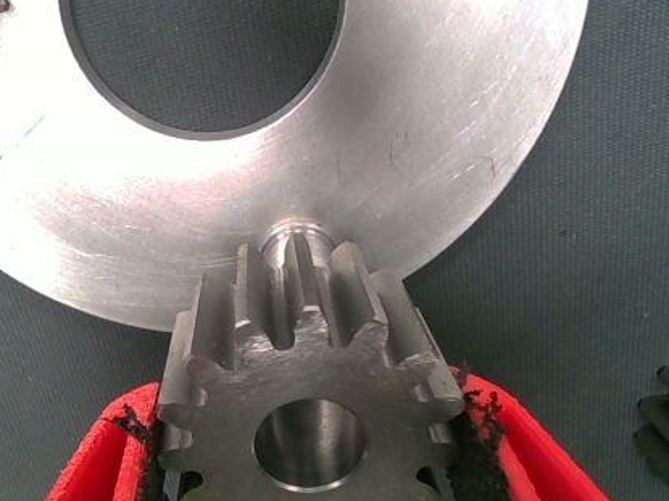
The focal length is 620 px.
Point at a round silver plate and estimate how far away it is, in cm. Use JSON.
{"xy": [99, 205], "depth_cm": 12.4}
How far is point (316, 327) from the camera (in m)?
0.076
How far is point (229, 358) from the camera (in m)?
0.079
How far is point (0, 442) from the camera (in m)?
0.158
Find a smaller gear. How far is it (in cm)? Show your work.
Pixel: (310, 390)
Edges: (165, 464), (427, 333)
Size in pixels = sqrt((427 - 165)^2 + (464 - 333)^2) = 293 px
True size ≈ 3.9 cm
Distance = focal length * true size / size in pixels = 620 * 3.9 / 293 = 8.3 cm
